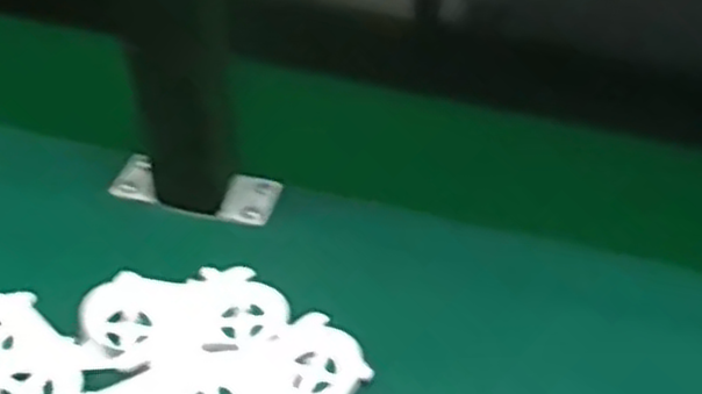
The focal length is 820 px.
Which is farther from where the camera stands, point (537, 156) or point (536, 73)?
point (536, 73)

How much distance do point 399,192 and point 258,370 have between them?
220mm

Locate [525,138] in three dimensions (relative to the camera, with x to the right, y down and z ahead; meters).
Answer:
(0.136, -0.045, 0.630)

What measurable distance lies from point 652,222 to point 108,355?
1.252 ft

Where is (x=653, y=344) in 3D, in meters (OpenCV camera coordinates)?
(0.210, 0.102, 0.552)

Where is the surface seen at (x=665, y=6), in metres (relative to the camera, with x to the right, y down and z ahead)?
(0.491, -0.298, 1.252)

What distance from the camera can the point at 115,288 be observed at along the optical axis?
0.473 m

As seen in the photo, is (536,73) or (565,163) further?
(536,73)

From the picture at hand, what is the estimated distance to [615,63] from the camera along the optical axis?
4.331 ft

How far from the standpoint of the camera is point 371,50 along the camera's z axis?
4.588ft

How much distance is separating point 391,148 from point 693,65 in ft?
2.796

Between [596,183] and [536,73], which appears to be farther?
[536,73]

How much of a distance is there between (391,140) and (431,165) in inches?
1.45

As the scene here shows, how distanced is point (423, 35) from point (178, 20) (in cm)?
45.5

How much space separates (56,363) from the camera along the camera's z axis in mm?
450

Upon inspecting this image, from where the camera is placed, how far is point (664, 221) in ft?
1.924

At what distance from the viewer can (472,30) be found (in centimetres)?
133.6

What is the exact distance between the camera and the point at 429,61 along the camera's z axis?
1368mm

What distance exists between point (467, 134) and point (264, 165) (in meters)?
0.156

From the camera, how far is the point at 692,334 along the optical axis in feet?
1.775

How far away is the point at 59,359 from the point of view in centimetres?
45.1
